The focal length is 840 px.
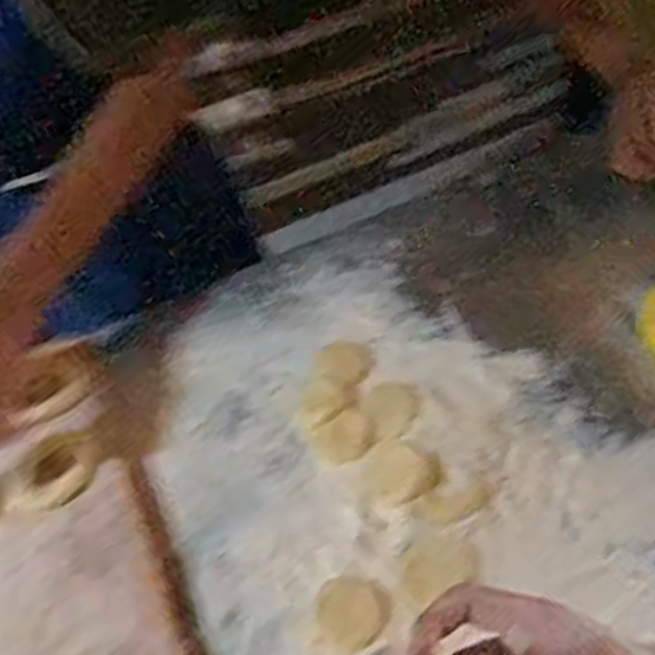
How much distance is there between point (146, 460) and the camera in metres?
0.703

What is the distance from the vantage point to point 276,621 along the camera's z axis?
60.7 centimetres

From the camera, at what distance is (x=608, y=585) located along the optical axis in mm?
578

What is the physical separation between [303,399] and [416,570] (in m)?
0.178

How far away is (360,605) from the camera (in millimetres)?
603

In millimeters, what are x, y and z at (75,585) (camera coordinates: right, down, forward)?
(-172, 178, 626)

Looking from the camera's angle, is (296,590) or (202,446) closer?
(296,590)

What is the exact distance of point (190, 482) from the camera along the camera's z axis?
2.256ft

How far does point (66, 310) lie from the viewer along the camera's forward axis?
778 mm

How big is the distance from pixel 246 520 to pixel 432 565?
0.147m

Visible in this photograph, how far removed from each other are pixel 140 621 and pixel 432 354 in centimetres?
30.2

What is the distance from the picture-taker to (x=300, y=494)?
0.663 metres

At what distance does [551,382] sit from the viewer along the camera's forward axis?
0.684m

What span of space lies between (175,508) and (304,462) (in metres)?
0.102

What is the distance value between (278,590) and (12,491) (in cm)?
22.0

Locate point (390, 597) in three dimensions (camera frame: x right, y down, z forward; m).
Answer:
(0.047, 0.188, 0.602)

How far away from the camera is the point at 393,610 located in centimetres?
59.8

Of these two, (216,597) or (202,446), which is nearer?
(216,597)

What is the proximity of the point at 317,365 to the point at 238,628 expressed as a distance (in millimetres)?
221

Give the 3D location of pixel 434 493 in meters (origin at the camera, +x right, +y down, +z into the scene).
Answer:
(0.081, 0.123, 0.630)
